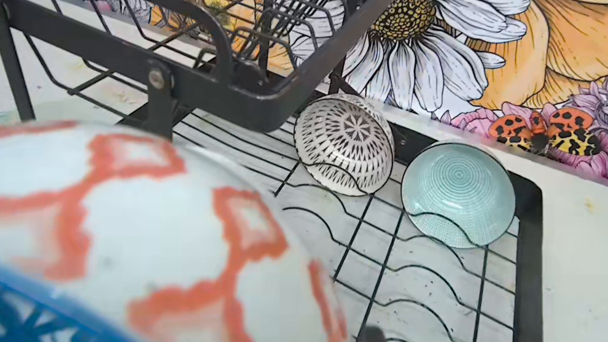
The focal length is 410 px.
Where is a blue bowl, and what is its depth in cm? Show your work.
Location: (458, 189)
Edge pixels: (438, 239), (480, 149)
Size in pixels = sqrt((480 - 438)**2 + (239 - 149)**2) = 99 px
True size ~ 10.2 cm
Depth = focal length * true size / size in pixels = 410 * 10.2 / 99 = 42.2 cm
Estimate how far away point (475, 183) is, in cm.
41.7
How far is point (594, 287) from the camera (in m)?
0.441
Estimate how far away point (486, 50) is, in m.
0.568
